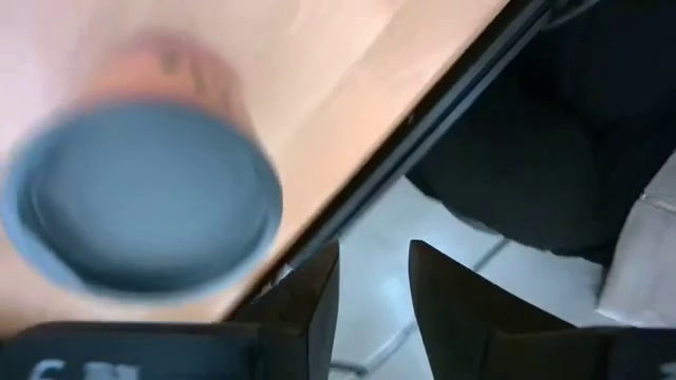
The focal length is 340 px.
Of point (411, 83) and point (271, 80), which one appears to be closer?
point (271, 80)

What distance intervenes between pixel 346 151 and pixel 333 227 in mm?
56

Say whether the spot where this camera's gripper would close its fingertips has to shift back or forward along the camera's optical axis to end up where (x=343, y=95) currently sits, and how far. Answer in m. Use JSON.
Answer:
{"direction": "forward", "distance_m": 0.081}

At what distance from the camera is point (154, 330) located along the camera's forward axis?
0.116ft

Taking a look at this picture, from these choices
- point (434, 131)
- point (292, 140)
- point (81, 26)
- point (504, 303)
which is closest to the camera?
point (504, 303)

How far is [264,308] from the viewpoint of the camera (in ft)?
0.21

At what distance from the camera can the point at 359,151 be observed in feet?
0.71

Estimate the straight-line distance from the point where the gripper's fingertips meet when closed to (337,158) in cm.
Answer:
11.3

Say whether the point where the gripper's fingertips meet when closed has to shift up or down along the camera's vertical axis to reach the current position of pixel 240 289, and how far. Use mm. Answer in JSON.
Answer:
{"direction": "down", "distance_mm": 51}

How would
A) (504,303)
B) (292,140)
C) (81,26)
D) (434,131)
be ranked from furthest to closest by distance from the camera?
(434,131) > (292,140) > (81,26) > (504,303)

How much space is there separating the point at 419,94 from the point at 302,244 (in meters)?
0.13

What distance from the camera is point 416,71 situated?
0.653 feet

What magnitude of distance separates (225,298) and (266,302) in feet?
0.66

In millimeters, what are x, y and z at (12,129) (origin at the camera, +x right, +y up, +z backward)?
(-137, 27, -141)

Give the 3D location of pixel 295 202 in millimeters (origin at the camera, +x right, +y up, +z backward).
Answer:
(-30, -5, -222)

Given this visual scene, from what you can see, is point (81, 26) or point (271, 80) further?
point (271, 80)

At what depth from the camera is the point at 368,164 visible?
224mm

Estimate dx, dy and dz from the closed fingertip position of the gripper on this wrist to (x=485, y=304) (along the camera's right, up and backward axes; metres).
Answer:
(0.018, -0.002, 0.044)

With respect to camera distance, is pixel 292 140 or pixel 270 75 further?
pixel 292 140

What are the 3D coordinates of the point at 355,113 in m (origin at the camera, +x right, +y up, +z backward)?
(0.008, 0.047, -0.200)

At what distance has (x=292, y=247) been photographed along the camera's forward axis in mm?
242

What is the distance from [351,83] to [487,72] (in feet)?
0.29

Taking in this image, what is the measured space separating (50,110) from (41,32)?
1.23 inches

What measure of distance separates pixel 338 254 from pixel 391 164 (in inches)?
5.38

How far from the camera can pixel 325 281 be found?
0.08m

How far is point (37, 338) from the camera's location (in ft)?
0.12

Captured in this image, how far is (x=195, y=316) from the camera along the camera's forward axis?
0.25 meters
